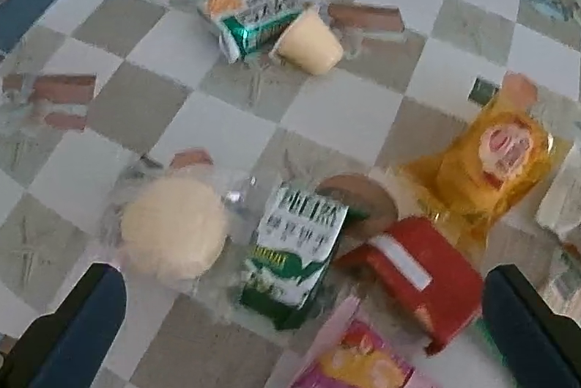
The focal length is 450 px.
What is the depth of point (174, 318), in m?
0.228
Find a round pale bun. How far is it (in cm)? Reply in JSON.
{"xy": [174, 229], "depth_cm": 21.2}
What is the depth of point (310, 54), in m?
0.294
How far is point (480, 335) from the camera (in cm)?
22.3
